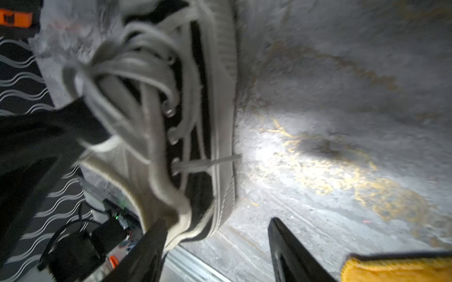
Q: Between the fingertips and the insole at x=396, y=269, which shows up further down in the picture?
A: the insole at x=396, y=269
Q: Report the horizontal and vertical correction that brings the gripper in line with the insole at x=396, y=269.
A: 12.5 cm to the right, 4.0 cm down
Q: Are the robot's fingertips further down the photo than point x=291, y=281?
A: no
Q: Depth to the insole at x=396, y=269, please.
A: 11.2 cm
